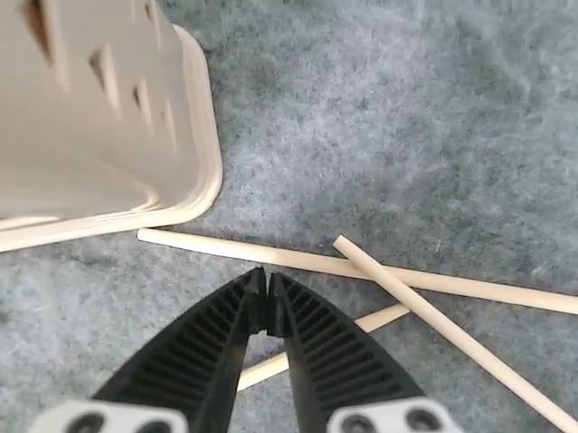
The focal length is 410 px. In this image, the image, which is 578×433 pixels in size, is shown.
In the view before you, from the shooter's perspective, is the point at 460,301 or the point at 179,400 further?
the point at 460,301

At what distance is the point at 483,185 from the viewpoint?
141 mm

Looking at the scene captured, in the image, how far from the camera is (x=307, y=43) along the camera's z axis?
14.8 cm

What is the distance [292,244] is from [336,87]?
0.059 meters

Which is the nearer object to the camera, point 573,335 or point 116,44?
point 116,44

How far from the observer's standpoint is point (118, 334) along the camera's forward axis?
149 millimetres

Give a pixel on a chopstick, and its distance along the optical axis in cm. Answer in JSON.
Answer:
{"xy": [298, 262], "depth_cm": 14.2}

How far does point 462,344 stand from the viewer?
134mm

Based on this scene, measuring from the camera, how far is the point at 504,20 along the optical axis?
0.141 metres

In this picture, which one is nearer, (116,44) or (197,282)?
(116,44)

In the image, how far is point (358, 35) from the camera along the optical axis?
0.480 ft

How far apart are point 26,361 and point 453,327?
15.2 cm

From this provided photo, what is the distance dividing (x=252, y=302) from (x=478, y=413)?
3.44 inches

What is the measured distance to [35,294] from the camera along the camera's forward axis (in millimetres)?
152

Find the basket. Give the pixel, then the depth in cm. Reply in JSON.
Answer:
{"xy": [98, 118], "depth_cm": 7.4}

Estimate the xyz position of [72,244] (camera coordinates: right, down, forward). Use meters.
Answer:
(-0.078, 0.012, 0.151)

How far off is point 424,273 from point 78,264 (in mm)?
123

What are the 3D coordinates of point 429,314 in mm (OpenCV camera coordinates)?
(47, 34, 134)

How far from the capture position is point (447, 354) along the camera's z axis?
13.9 centimetres
